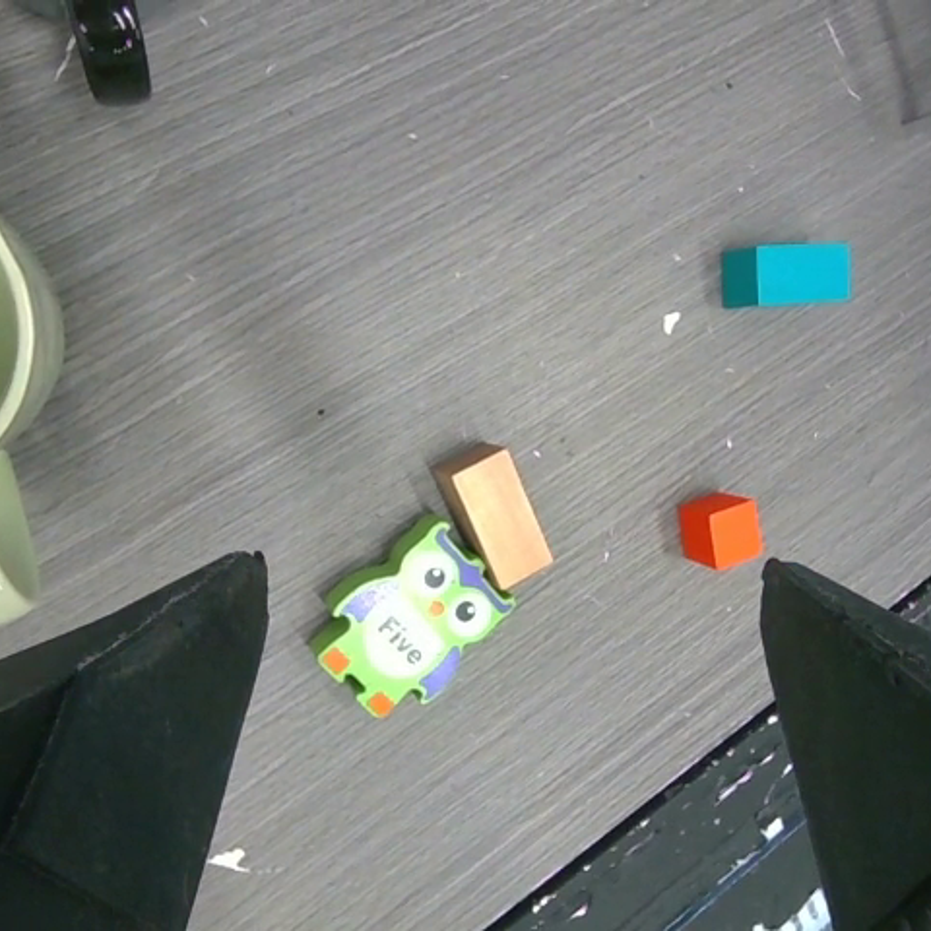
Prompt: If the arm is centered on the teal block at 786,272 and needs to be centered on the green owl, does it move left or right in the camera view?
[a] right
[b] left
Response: [b]

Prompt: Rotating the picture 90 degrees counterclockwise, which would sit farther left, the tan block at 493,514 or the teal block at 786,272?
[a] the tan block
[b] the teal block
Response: [b]

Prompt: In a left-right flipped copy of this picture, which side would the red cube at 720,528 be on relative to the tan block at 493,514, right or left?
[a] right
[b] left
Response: [b]

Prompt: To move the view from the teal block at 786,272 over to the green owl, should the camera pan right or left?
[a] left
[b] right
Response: [a]

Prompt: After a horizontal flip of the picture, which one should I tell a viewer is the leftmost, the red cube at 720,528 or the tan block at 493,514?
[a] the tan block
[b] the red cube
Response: [b]

